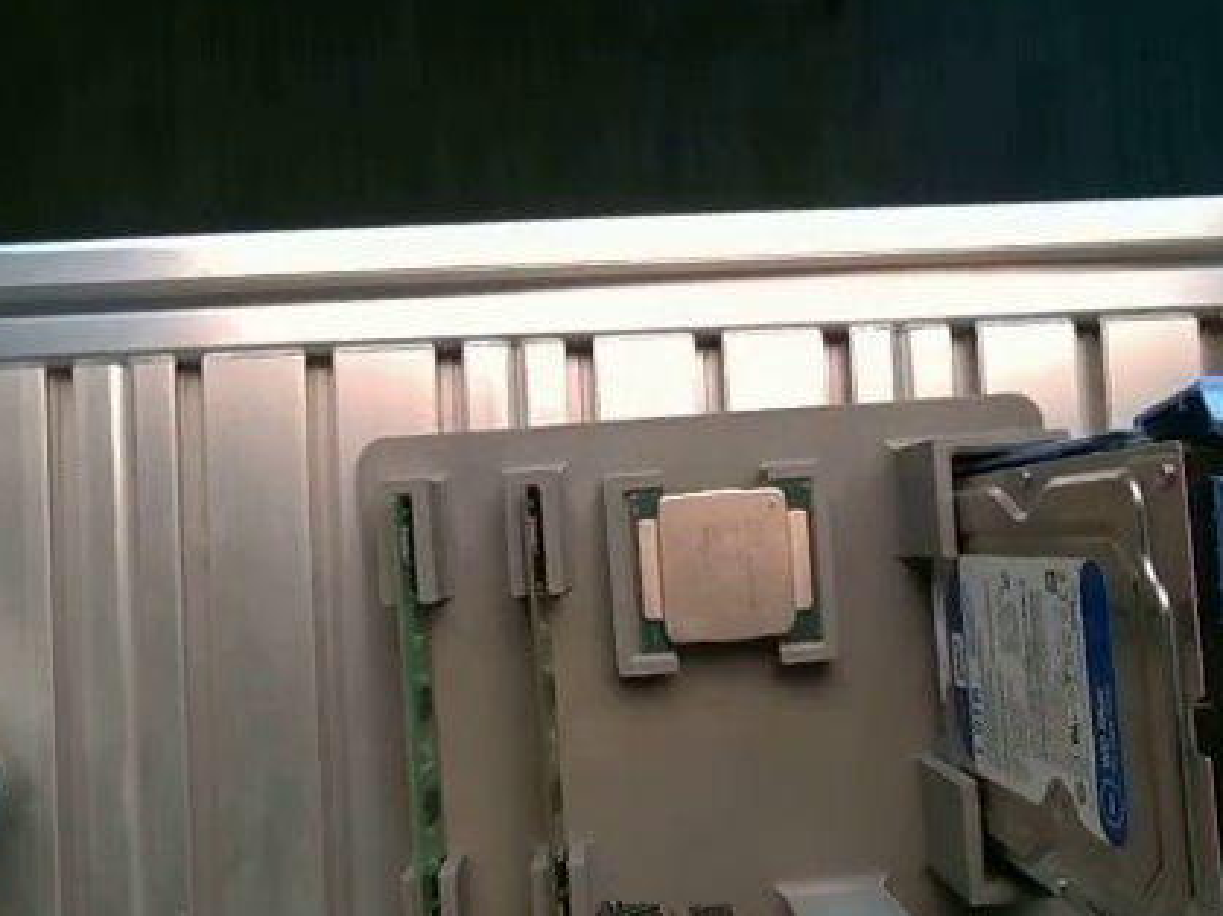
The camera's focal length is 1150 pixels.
Operator: If the hard drive were pushed to the left in the image, would it end up nearer the photo's centre?
Robot: Yes.
Operator: The hard drive lands on which side, left or right, if the image is flipped top-to-bottom?
Robot: Right.
Operator: If the robot must leave behind whichever item appears nearer the top of the photo, which of the hard drive or the square silver processor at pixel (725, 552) does it take?
Robot: The hard drive.
Operator: Suppose the hard drive and the square silver processor traded spots. Would the hard drive then be farther from the camera than the square silver processor?
Robot: Yes.
